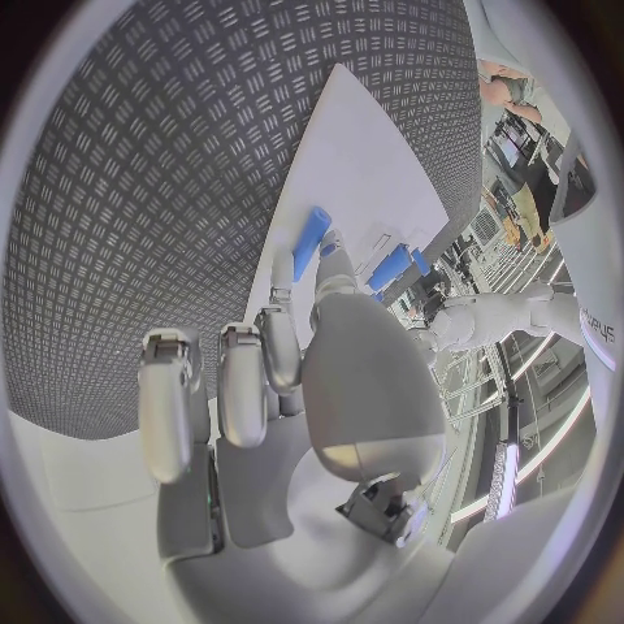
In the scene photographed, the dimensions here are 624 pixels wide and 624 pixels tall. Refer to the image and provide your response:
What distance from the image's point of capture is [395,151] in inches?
3.99

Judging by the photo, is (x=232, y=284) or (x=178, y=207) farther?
(x=232, y=284)

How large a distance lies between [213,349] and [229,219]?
0.489ft

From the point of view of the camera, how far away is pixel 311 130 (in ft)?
0.236

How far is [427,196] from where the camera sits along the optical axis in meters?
0.171

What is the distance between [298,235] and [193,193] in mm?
74

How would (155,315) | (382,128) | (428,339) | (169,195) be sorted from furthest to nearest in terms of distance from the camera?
1. (428,339)
2. (155,315)
3. (382,128)
4. (169,195)

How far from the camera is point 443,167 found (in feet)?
0.459

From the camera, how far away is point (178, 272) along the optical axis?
9.6 centimetres

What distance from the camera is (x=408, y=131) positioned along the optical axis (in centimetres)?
9.2

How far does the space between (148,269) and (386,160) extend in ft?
0.570

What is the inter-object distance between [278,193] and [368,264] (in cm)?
13.9

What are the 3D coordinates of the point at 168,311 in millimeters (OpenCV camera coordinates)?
(-108, 0, 113)

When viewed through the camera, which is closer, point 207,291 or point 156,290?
point 156,290

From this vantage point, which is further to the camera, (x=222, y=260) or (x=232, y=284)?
(x=232, y=284)

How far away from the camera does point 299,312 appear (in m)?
0.232

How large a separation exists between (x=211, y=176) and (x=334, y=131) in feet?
0.221

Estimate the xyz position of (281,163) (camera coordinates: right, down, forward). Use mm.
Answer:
(-13, -64, 81)

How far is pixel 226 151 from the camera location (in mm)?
63

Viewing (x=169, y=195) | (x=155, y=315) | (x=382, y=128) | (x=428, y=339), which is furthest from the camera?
(x=428, y=339)

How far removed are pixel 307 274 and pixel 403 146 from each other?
4.98 inches

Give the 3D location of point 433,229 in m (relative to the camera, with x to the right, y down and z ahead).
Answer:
(0.244, -0.125, 0.269)

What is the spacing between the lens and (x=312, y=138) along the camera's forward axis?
7.5 centimetres
